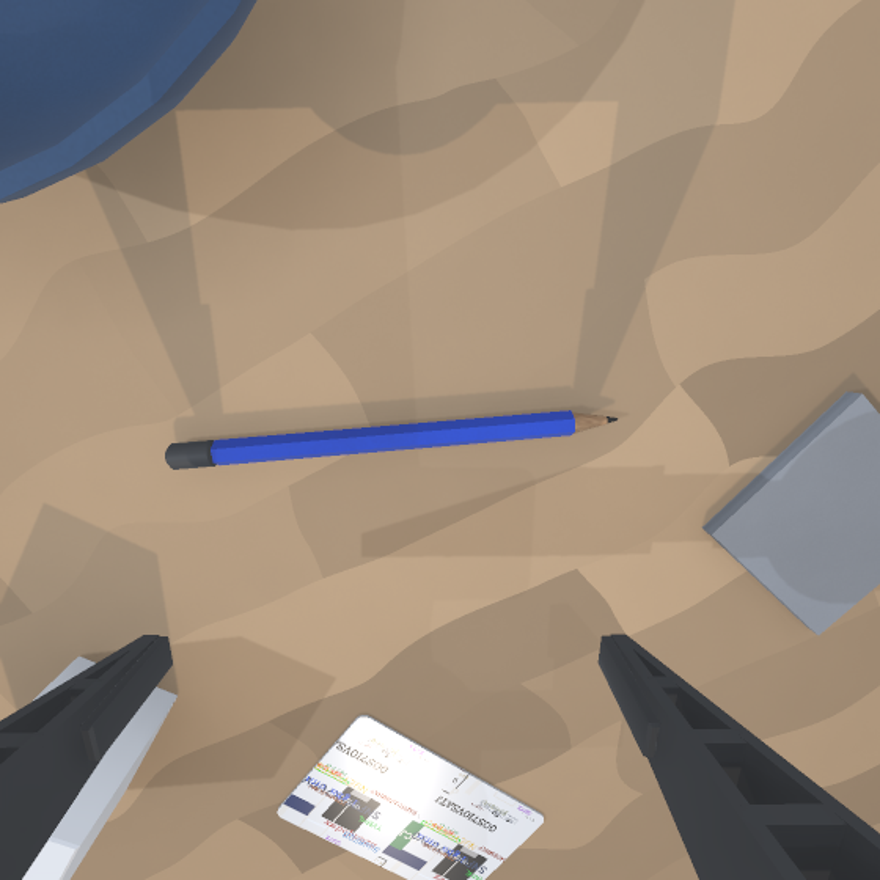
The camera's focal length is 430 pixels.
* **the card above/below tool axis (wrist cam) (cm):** down by 10.1
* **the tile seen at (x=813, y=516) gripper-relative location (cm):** right by 12.9; up by 1.3; forward by 4.0
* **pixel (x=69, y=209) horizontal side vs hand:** left
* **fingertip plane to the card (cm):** 3.6
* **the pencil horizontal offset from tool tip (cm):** left by 0.4
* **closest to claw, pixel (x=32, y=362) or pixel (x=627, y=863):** pixel (x=32, y=362)
